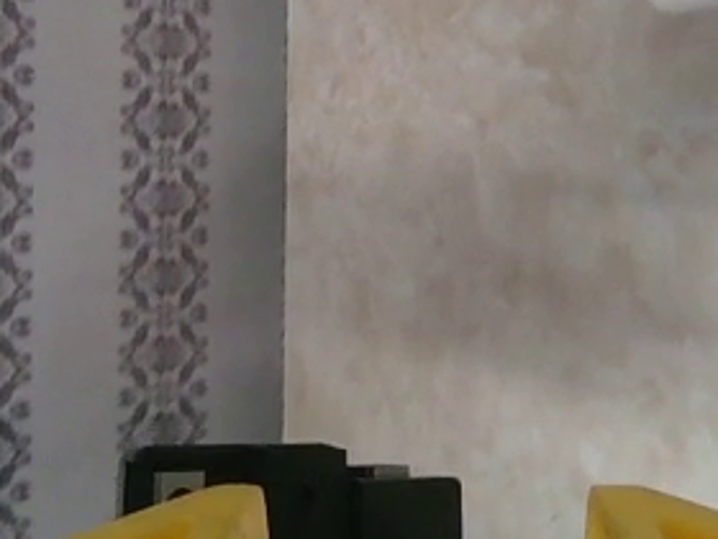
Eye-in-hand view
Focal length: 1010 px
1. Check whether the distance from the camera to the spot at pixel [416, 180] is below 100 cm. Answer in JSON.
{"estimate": true}
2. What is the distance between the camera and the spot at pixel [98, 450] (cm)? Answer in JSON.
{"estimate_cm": 78.2}
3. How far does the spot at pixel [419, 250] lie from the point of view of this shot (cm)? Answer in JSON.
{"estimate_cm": 60.3}
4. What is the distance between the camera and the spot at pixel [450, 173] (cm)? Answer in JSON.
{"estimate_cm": 57.1}
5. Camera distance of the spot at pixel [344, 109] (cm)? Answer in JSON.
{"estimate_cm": 67.3}
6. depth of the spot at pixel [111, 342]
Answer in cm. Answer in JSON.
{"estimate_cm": 77.8}
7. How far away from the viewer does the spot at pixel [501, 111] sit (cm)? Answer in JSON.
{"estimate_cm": 52.7}
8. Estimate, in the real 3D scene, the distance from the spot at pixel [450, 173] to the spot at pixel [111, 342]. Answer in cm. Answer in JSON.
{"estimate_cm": 33.2}
